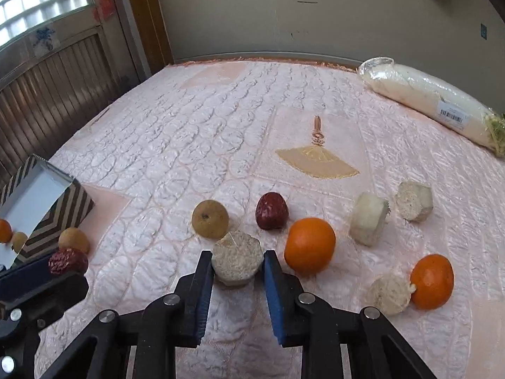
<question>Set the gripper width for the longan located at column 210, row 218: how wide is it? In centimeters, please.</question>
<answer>Just about 2.3 cm.</answer>
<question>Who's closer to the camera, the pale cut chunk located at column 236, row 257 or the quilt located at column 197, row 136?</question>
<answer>The pale cut chunk, by the look of it.</answer>
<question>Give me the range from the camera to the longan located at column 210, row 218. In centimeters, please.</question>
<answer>The longan located at column 210, row 218 sits about 13.1 cm away.</answer>
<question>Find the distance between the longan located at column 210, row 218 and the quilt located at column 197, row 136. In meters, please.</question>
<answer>0.130 m</answer>
